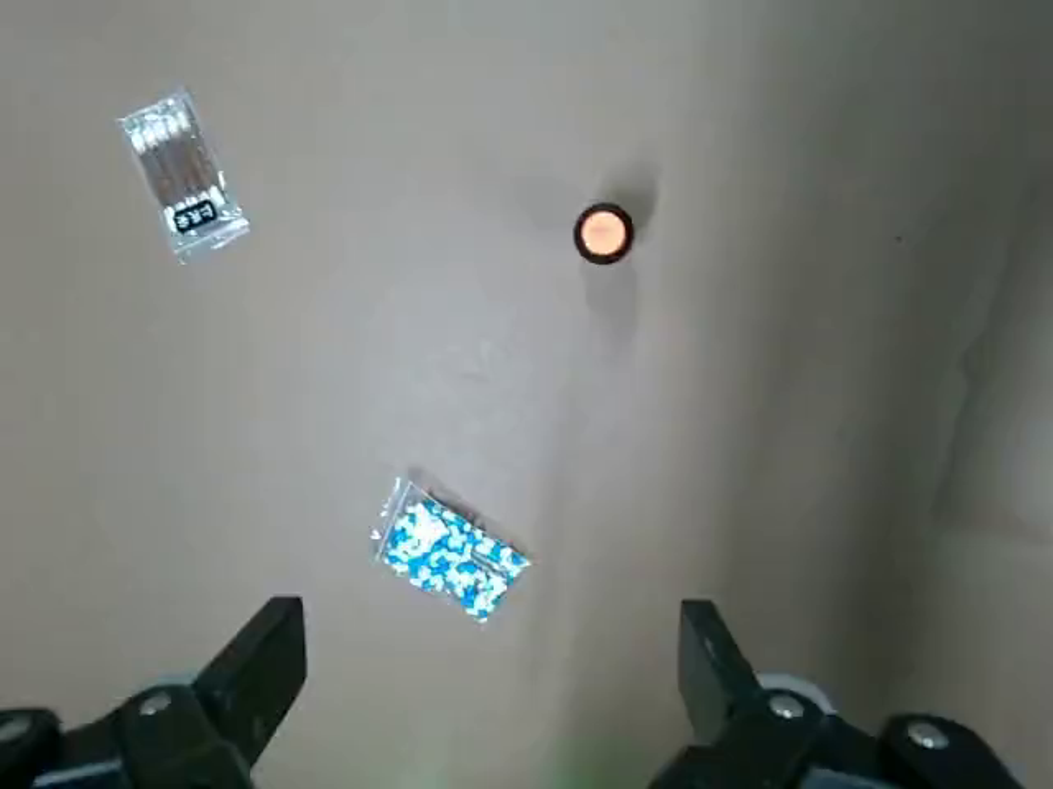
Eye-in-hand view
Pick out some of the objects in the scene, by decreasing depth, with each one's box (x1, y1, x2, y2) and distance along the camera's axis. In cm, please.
1. clear plastic packet: [372, 475, 531, 623]; 62.2 cm
2. clear plastic packet: [118, 90, 248, 263]; 57.1 cm

